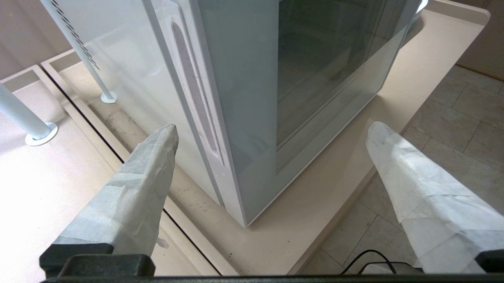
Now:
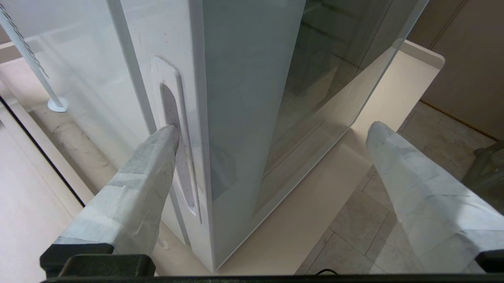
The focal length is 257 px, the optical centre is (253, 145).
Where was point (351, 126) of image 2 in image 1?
[378, 93]
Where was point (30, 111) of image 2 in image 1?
[88, 104]
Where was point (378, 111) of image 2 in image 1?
[409, 79]
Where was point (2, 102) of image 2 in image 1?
[67, 98]
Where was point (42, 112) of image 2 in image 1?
[97, 105]
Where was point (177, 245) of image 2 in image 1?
[213, 207]
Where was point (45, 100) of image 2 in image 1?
[99, 94]
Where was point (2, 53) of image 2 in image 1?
[65, 60]
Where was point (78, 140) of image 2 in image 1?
[126, 125]
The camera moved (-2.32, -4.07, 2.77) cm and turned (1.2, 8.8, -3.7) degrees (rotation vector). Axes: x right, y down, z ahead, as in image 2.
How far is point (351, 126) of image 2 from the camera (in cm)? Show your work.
Same point in image 1: (378, 93)
Lens distortion: small
Corrected for the turn = (378, 93) rotated by (-1.2, -8.8, 3.7) degrees = (335, 108)
Parallax in y = 108 − 126 = -18 px
Pixels from centre = 108 − 145 = -37 px
Depth = (focal length × move down − pixels from centre × move ahead) ÷ parallax = (257 × (-4.07) − (-37) × 2.77) ÷ (-18) = (-1045.99 − (-102.49)) ÷ (-18) = -943.5 ÷ (-18) = 52.4 cm
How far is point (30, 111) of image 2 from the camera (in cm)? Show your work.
Same point in image 1: (88, 104)
Lens distortion: small
Corrected for the turn = (88, 104) rotated by (-1.2, -8.8, 3.7) degrees = (30, 92)
Parallax in y = 92 − 111 = -19 px
Pixels from centre = 92 − 145 = -53 px
Depth = (focal length × move down − pixels from centre × move ahead) ÷ parallax = (257 × (-4.07) − (-53) × 2.77) ÷ (-19) = (-1045.99 − (-146.81)) ÷ (-19) = -899.18 ÷ (-19) = 47.3 cm
